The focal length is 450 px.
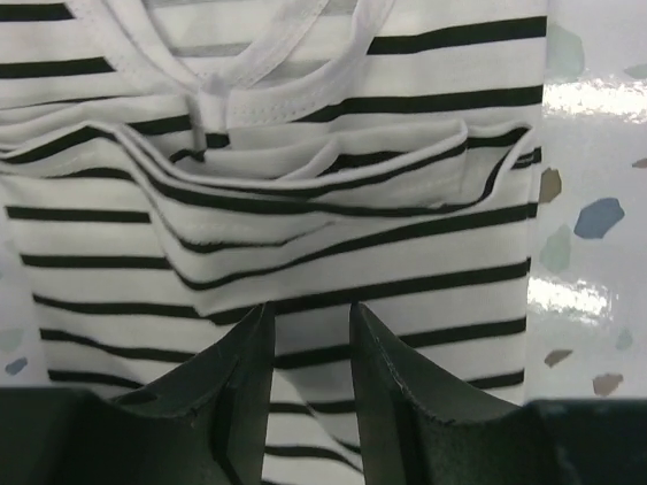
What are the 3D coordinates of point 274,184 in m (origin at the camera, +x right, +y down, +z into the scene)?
(-0.016, -0.019, 0.150)

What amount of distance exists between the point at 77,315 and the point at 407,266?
140 mm

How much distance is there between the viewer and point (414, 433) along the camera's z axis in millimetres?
56

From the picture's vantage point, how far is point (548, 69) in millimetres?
142

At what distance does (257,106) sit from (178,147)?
3.3 centimetres

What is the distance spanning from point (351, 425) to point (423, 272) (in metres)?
0.067

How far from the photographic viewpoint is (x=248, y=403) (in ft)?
0.298

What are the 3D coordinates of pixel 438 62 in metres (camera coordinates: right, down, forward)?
(0.036, -0.056, 0.144)

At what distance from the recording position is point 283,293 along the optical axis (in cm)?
16.6

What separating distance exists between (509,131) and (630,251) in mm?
59

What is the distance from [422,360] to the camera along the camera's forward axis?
0.095 meters

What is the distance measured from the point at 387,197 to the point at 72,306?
0.460ft

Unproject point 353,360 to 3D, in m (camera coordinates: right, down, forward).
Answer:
(0.009, 0.036, 0.137)

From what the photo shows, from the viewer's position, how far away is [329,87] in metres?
0.150

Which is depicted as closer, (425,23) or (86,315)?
(425,23)

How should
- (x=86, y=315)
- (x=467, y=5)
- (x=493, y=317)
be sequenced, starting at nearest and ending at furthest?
1. (x=467, y=5)
2. (x=493, y=317)
3. (x=86, y=315)

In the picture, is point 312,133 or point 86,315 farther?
point 86,315

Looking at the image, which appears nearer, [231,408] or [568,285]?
[231,408]

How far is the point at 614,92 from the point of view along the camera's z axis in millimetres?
141

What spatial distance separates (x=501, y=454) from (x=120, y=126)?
16.2cm

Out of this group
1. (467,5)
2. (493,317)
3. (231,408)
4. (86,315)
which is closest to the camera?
(231,408)

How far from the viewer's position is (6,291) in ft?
0.678

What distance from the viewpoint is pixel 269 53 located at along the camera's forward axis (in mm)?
154
